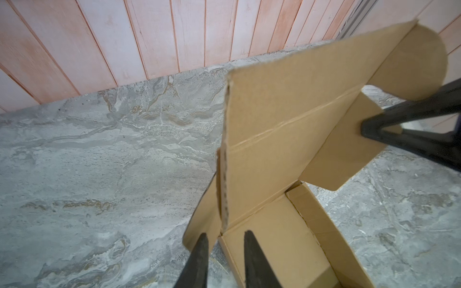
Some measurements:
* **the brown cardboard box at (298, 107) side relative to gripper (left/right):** Right.
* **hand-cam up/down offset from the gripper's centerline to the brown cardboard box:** Up 6.5 cm.
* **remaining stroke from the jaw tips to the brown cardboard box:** 3.5 cm.
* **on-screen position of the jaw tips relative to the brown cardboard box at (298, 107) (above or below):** Below.
